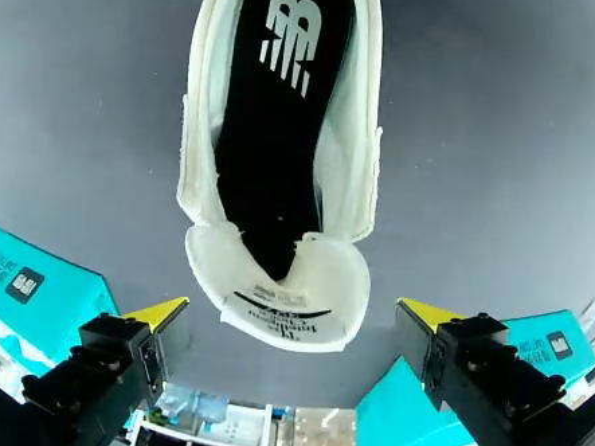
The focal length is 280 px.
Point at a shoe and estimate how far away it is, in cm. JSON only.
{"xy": [280, 149], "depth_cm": 16.6}
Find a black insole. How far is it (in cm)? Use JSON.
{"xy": [294, 20], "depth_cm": 12.9}
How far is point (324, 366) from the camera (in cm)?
35.7
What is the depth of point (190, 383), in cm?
43.5
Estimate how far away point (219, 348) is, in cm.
34.9
